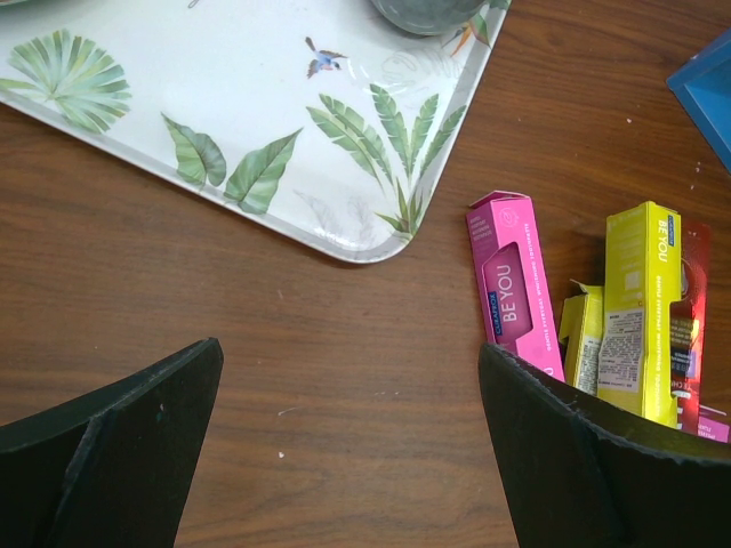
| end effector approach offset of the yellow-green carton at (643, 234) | 5.3 inches. |
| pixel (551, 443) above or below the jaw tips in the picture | Below. |
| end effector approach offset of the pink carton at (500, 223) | 5.9 inches. |
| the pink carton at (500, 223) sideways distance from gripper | 3.8 inches to the right. |
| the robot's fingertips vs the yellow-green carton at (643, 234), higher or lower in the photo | Lower. |
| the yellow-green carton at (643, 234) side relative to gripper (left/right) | Right. |
